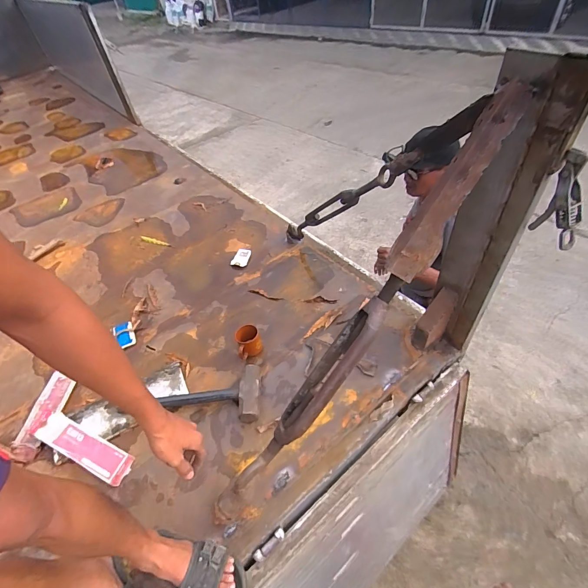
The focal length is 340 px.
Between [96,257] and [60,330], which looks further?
[96,257]

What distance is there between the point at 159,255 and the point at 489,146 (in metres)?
1.320

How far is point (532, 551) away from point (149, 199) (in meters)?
2.526

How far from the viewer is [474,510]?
161.8cm

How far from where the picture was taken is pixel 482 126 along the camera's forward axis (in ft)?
1.902

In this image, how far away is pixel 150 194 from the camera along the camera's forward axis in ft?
6.237

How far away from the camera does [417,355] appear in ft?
3.405

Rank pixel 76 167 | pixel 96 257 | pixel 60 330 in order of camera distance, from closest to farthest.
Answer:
1. pixel 60 330
2. pixel 96 257
3. pixel 76 167

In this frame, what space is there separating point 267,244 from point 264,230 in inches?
3.88

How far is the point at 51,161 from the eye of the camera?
224.1cm

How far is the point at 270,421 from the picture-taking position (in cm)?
97.2

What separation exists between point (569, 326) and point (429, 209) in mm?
2129

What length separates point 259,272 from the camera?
4.507 feet

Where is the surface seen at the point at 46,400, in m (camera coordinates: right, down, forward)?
(-0.786, 0.337, 1.069)

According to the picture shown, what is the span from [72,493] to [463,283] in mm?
937

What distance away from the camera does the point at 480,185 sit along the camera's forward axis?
28.59 inches

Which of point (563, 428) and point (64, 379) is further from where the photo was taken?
point (563, 428)

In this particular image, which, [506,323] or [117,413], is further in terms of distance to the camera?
[506,323]

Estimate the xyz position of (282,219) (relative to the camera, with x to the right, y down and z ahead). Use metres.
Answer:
(-0.055, -0.360, 1.615)

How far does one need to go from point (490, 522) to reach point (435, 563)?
12.64 inches

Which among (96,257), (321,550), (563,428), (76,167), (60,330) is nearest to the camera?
(60,330)

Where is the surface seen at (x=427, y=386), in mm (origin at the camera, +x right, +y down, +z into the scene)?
(400, 275, 1004)

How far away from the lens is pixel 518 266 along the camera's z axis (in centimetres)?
236.6
